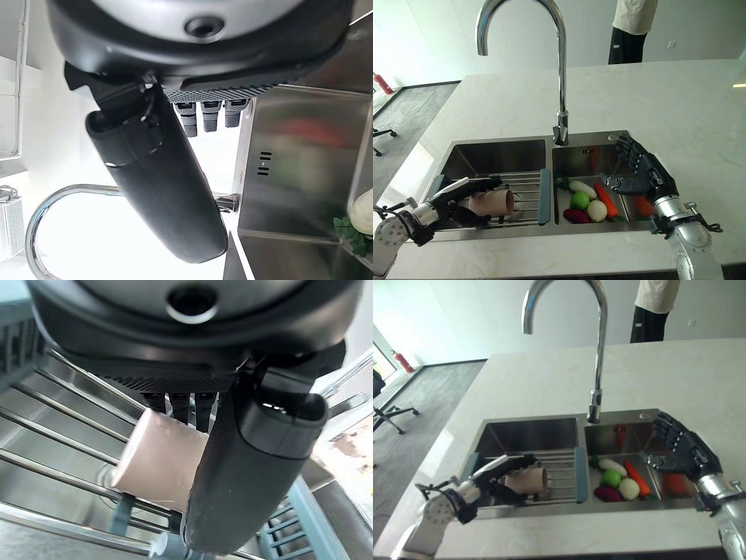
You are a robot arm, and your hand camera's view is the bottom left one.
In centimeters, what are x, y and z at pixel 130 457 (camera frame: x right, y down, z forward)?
(-4.7, 2.3, 12.9)

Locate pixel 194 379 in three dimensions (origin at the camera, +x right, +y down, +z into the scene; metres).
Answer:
(0.000, -0.019, 0.071)

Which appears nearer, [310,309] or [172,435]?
[310,309]

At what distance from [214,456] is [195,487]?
2.7 cm

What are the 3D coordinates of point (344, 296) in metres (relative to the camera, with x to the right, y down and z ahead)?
(0.036, -0.032, 0.042)

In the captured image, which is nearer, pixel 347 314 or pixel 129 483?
pixel 347 314

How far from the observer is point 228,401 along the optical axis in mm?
74

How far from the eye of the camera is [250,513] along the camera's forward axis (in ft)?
0.271

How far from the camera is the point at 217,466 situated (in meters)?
0.078

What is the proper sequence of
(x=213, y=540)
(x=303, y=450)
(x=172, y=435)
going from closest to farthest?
(x=303, y=450), (x=213, y=540), (x=172, y=435)

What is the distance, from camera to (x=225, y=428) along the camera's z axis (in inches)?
2.94

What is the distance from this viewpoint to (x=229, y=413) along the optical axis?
73 mm

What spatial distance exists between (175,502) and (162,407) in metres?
0.080

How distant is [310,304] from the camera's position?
43 millimetres

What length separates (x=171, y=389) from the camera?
0.289 ft

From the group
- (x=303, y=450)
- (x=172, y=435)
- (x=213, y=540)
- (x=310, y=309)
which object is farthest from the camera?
(x=172, y=435)

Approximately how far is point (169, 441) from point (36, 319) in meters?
0.110

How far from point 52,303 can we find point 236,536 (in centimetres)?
11.5

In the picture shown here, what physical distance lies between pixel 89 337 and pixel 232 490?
0.252 ft

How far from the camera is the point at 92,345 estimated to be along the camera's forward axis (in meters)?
0.053

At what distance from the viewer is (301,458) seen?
67mm

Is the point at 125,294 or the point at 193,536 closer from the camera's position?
the point at 125,294

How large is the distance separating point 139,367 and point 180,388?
29mm
